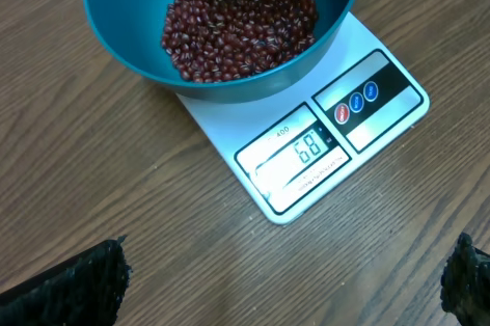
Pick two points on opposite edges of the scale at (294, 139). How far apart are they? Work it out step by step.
Physical span ~ 15.1 cm
Opposite edges: (228, 164), (385, 48)
Apparent span = sqrt((385 - 228)**2 + (164 - 48)**2) = 195 px
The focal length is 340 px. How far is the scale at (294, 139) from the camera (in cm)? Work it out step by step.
Depth = focal length * physical span / apparent span = 340 * 15.1 / 195 = 26.3 cm
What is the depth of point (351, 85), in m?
0.26
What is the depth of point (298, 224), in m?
0.25
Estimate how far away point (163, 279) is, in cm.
24.2
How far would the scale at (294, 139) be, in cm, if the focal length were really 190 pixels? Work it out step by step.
Depth = focal length * physical span / apparent span = 190 * 15.1 / 195 = 14.7 cm
